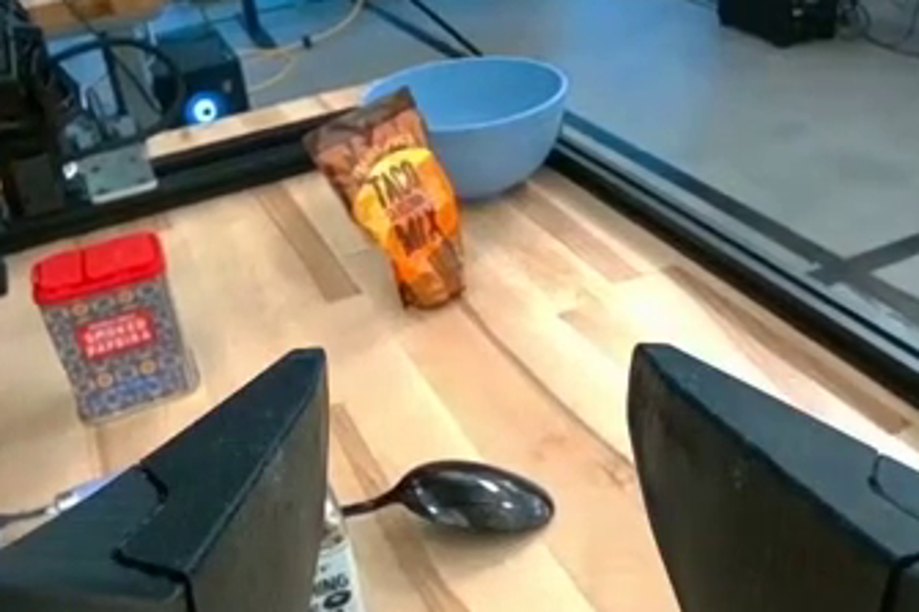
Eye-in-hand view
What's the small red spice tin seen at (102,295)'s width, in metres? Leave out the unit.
0.060
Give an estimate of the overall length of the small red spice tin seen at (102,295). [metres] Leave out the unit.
0.088
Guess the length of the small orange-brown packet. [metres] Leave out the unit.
0.122
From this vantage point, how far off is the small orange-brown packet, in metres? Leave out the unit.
0.509
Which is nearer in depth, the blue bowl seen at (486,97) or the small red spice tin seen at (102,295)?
small red spice tin
